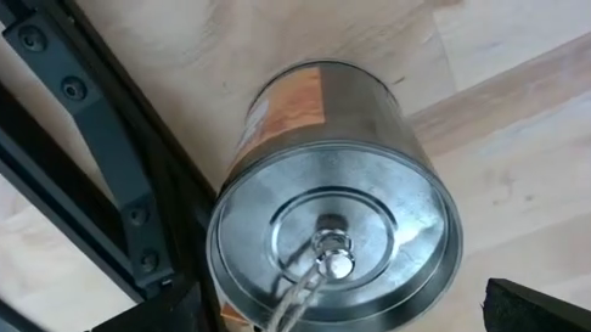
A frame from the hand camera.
(1) How far does the arm still need to advance before the fingertips are even with the squat silvery metal candle holder at pixel (327,248)? Roughly is fine. Use a full sentence.
Solution: The approach depth from the fingertips to the squat silvery metal candle holder at pixel (327,248) is about 2 centimetres.
